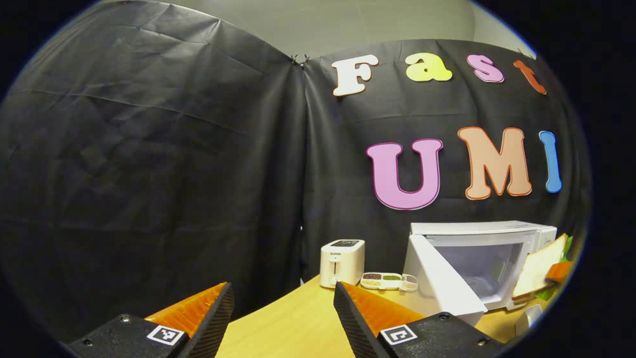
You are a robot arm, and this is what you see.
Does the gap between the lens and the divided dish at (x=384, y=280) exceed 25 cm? yes
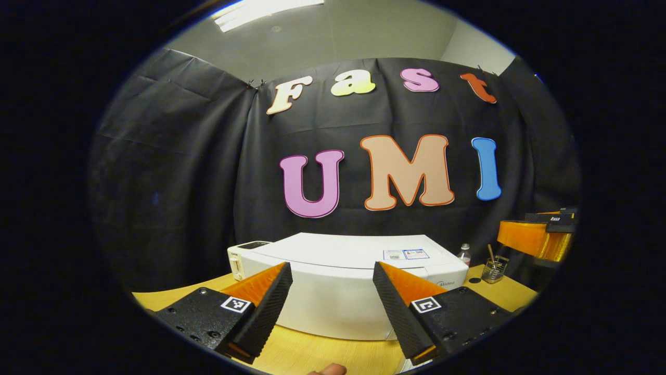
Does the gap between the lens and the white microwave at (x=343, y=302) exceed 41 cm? no
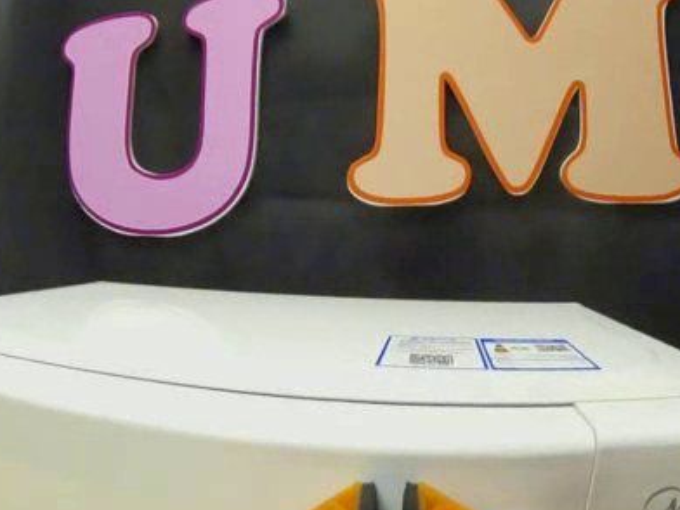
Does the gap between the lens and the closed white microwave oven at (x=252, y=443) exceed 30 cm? no
